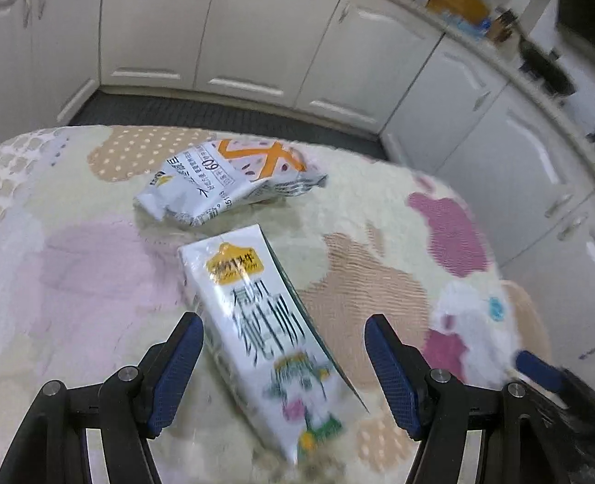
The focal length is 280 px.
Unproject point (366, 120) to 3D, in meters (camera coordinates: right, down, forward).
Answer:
(0.343, -0.594, 1.274)

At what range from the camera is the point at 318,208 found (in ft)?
0.773

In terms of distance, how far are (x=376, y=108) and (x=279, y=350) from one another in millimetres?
1355

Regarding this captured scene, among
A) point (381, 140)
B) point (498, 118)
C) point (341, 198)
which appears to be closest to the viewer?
point (341, 198)

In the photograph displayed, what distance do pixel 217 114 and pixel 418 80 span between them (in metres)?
0.906

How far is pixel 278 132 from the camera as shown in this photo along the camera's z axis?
115.2 cm

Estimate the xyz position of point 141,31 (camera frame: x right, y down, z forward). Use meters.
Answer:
(-0.595, -0.839, 0.757)

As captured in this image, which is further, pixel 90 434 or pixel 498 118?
pixel 498 118

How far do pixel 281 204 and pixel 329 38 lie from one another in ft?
3.456

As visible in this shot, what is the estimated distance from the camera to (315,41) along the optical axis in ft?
3.042

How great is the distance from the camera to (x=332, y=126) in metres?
1.299

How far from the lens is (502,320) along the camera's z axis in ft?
0.813

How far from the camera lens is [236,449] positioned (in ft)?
0.393

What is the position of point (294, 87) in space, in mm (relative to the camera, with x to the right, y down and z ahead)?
(-6, -677, 1114)

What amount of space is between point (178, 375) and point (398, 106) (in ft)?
4.668

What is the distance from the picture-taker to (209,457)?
0.369 feet

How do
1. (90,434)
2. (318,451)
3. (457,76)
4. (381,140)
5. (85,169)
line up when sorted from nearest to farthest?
(90,434), (318,451), (85,169), (457,76), (381,140)

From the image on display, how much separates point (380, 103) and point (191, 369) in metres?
1.381

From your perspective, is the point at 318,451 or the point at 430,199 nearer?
the point at 318,451

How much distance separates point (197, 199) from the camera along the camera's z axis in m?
0.149

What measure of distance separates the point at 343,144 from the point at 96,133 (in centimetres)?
119.5

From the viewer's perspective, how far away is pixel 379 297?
208 millimetres
